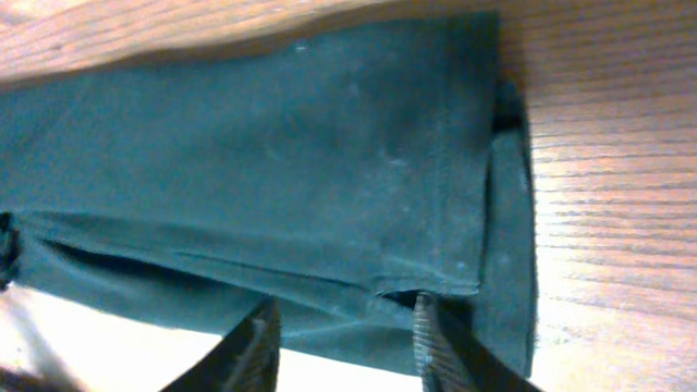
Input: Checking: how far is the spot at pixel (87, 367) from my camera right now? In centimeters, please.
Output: About 38.2 centimeters.
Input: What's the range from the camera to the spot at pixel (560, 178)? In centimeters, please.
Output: Roughly 13.3 centimeters.
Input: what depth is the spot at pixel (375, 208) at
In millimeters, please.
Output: Roughly 158 millimeters.
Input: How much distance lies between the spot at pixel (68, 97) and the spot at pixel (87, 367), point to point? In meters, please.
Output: Straight line: 0.320 meters.
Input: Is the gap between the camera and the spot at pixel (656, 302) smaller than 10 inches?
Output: yep
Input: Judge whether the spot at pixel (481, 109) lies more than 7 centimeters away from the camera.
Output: yep
